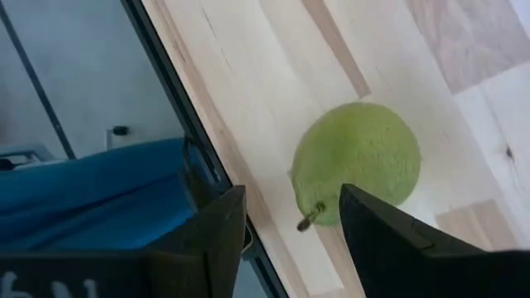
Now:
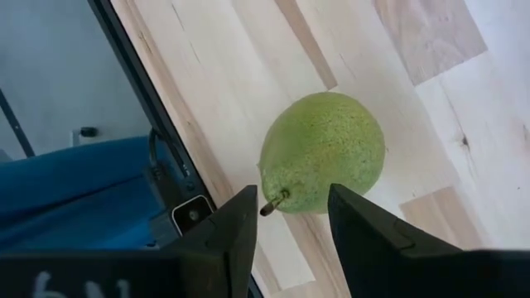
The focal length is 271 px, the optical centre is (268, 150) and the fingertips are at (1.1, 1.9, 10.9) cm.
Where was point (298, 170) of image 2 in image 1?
[333, 184]
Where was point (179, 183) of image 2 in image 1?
[210, 187]
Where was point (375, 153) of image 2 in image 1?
[410, 166]
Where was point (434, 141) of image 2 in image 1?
[474, 152]
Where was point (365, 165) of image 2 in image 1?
[400, 178]
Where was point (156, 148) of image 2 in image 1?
[189, 154]
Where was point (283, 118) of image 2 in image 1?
[316, 130]
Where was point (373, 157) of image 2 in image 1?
[408, 170]
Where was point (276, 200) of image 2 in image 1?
[312, 214]
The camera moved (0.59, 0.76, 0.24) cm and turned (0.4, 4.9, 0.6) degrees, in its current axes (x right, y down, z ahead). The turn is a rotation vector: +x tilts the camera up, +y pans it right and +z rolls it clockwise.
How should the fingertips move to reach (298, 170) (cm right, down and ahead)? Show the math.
In image 1: (333, 184)
Lens distortion: small
Corrected for the turn = (333, 184) rotated by (-0.4, -4.9, -0.6) degrees = (309, 185)
Disparity in y = 185 - 170 = 15 px
Pixels from centre = 185 - 150 = 35 px
Depth = (focal length * move down - pixels from centre * move ahead) / disparity = (271 * 0.76 - 35 * 0.24) / 15 = (205.96 - 8.4) / 15 = 197.56 / 15 = 13.2 cm
Right of the camera = (x - centre x) * depth / focal length = (298 - 268) * 13.2 / 271 = 1.5 cm
Down from the camera = (y - centre y) * depth / focal length = (170 - 150) * 13.2 / 271 = 1.0 cm
From the fingertips = (right, down, depth) - fingertips = (1.5, 1.0, 13.2) - (1.1, 1.9, 10.9) = (0.4, -0.9, 2.3) cm
If I closed now, would that point be between the fingertips? no
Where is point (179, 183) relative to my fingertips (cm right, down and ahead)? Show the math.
In image 1: (210, 187)
Lens distortion: small
Corrected for the turn = (210, 187) rotated by (-0.4, -4.9, -0.6) degrees = (186, 191)
Disparity in y = 191 - 183 = 8 px, too small to triangulate
Depth: about 23.7 cm
Right of the camera = (x - centre x) * depth / focal length = (179 - 268) * 23.7 / 271 = -7.8 cm
Down from the camera = (y - centre y) * depth / focal length = (183 - 150) * 23.7 / 271 = 2.9 cm
From the fingertips = (right, down, depth) - fingertips = (-7.8, 2.9, 23.7) - (1.1, 1.9, 10.9) = (-8.9, 1.0, 12.8) cm
If I closed now, would that point be between the fingertips? no
